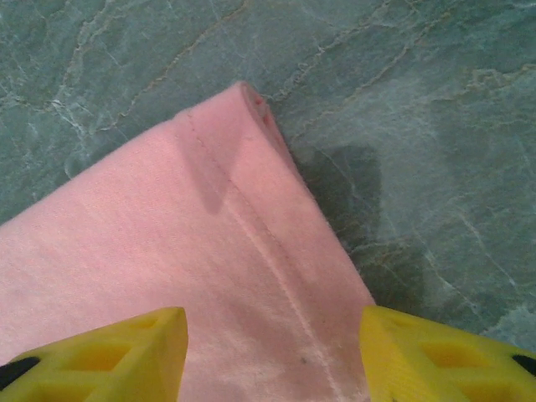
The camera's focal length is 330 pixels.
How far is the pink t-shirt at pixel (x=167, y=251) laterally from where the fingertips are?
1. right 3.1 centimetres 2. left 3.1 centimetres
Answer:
2
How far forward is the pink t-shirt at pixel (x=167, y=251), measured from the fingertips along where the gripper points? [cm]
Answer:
1.1 centimetres
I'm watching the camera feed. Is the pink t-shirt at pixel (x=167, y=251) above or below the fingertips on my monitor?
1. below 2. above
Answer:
2
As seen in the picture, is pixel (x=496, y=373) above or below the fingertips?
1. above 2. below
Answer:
2
